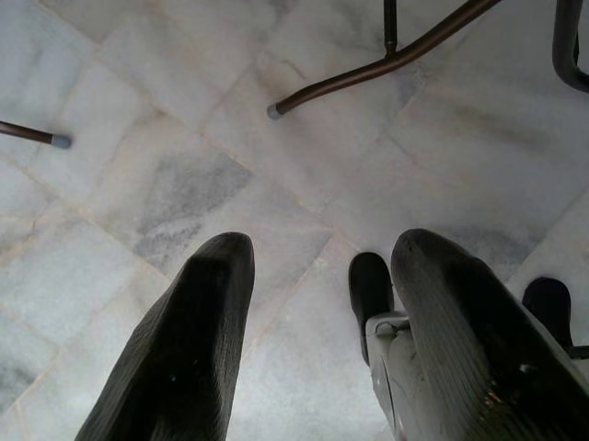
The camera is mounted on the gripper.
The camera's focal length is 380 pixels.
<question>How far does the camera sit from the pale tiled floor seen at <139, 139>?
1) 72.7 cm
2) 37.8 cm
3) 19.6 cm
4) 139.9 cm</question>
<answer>1</answer>
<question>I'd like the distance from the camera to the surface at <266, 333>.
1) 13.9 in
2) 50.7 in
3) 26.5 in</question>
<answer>3</answer>
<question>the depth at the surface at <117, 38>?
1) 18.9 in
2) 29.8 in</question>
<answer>2</answer>
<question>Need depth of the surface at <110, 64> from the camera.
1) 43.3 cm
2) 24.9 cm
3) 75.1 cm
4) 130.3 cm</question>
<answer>3</answer>
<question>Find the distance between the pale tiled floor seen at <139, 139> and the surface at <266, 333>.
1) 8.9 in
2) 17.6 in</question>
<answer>2</answer>
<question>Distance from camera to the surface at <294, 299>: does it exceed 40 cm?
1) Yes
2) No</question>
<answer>1</answer>
